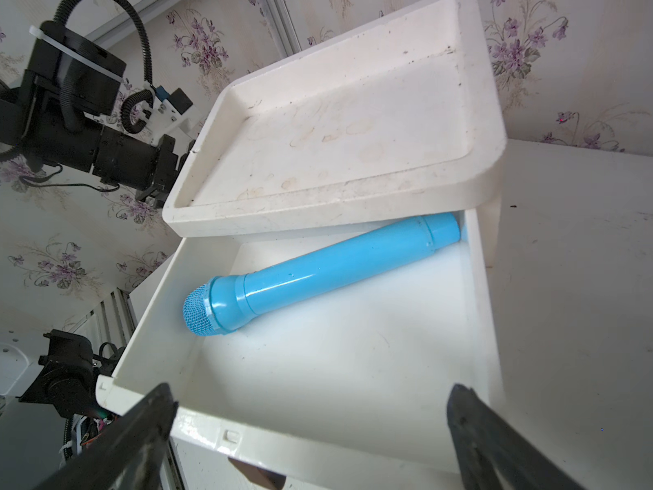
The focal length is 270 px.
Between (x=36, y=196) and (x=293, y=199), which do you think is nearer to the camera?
(x=293, y=199)

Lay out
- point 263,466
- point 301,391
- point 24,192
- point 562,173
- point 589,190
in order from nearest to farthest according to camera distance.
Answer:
point 263,466
point 301,391
point 589,190
point 562,173
point 24,192

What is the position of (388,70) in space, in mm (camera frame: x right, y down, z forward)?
(61, -163, 280)

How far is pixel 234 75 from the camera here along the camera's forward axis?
69.1 cm

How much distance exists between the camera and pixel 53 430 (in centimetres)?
45.9

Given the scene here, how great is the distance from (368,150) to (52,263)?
0.731 meters

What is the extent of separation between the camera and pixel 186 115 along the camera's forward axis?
346 mm

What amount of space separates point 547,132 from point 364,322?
0.510 m

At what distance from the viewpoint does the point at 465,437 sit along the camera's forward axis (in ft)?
0.283

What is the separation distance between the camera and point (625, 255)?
1.120 ft

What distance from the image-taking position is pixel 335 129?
0.243 metres

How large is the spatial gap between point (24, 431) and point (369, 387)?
717mm

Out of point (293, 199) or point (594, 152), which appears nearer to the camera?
point (293, 199)

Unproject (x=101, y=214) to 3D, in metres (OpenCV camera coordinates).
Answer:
(-0.518, -0.065, 0.590)

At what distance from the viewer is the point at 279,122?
30.0 cm

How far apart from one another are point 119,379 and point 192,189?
164mm

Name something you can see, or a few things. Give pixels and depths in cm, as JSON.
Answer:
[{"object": "drawer", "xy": [336, 373], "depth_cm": 19.5}, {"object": "microphone", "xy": [318, 271], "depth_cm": 22.0}]

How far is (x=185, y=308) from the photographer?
0.230 m
